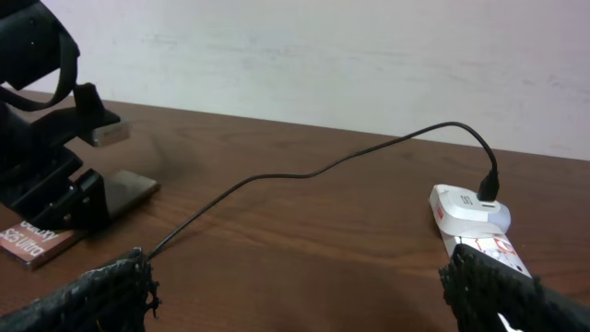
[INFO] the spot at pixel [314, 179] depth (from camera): 44 cm
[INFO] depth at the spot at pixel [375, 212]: 38 cm
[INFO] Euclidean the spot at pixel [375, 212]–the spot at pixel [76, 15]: 69 cm
